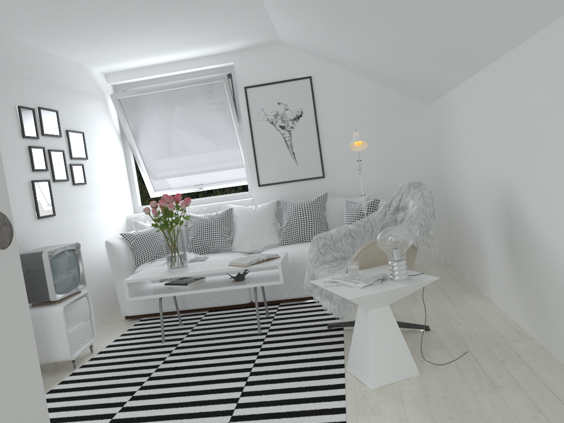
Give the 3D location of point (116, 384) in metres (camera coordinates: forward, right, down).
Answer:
(3.01, -1.02, 1.06)

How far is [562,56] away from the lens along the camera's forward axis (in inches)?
81.0

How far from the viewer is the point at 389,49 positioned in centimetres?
361

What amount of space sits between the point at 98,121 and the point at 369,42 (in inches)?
116

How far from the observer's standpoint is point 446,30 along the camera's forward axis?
2.72 metres

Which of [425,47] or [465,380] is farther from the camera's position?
[425,47]

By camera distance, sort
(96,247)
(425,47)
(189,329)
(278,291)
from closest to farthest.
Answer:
(425,47) < (189,329) < (278,291) < (96,247)

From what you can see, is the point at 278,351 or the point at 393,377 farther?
the point at 278,351

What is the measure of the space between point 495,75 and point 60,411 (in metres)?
3.16

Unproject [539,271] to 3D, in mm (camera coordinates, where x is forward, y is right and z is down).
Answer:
(2615, 1378, 320)

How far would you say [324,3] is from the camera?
3.18m

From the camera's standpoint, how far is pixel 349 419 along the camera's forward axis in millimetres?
2212

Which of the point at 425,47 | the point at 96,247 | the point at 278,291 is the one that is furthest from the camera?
the point at 96,247

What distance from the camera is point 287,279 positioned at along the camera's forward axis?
4244mm

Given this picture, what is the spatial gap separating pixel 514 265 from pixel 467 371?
2.73 feet

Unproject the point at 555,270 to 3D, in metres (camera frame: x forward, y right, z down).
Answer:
(2.40, 1.35, 0.29)

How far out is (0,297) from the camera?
1.74ft

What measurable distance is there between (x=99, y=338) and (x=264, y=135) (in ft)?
8.41

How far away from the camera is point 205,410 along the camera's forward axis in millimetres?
2500

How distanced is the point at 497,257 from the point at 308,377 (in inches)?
62.0

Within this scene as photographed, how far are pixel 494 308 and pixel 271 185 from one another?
2622 mm

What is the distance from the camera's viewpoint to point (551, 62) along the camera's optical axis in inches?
85.3

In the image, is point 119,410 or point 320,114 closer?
point 119,410
